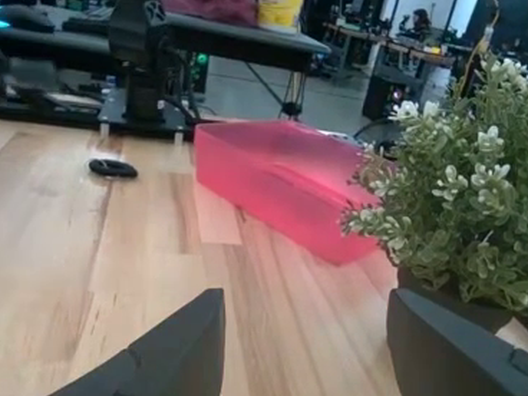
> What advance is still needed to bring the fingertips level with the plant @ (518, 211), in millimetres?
The forward offset of the plant @ (518, 211) from the gripper's fingertips along the tool axis is 126 millimetres.
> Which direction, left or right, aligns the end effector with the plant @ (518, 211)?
In this image, the plant @ (518, 211) sits on the gripper's right.
